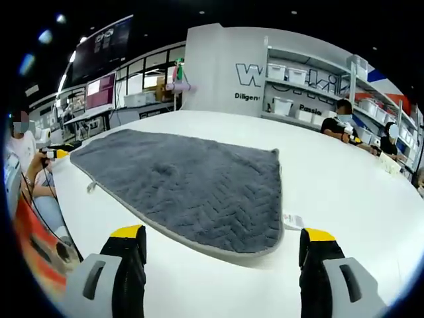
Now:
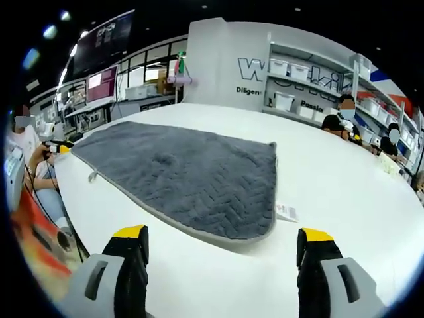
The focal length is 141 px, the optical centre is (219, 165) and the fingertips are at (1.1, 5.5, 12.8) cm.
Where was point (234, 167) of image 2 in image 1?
[236, 176]
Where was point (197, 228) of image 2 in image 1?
[202, 243]
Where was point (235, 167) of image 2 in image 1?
[238, 176]
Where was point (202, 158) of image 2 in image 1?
[203, 167]
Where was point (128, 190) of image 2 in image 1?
[127, 202]
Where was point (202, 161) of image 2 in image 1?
[204, 170]
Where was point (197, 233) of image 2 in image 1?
[203, 248]
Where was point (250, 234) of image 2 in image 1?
[258, 247]
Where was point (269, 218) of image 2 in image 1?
[276, 229]
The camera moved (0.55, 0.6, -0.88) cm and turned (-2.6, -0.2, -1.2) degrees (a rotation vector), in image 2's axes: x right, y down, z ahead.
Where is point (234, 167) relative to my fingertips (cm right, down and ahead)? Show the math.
Match in image 1: (236, 176)
Lens distortion: small
Corrected for the turn = (236, 176) rotated by (2.6, 0.2, 1.2) degrees = (236, 170)
Disparity in y = 170 - 167 = 3 px, too small to triangulate
Depth by eye ≈ 27.7 cm
Right of the camera = (x - centre x) · depth / focal length = (234 - 219) · 27.7 / 141 = 2.9 cm
Down from the camera = (y - centre y) · depth / focal length = (167 - 165) · 27.7 / 141 = 0.4 cm
Offset = (right, down, depth) - fingertips = (2.9, 0.4, 27.7) - (1.1, 5.5, 12.8) = (1.8, -5.1, 14.9) cm
Between the fingers? no
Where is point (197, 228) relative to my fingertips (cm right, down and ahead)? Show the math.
Match in image 1: (202, 243)
Lens distortion: too large to triangulate
Depth by eye ≈ 15.7 cm
Right of the camera ≈ -2.8 cm
Down from the camera ≈ 7.7 cm
Offset = (right, down, depth) - fingertips = (-2.8, 7.7, 15.7) - (1.1, 5.5, 12.8) = (-3.9, 2.2, 2.9) cm
Between the fingers? no
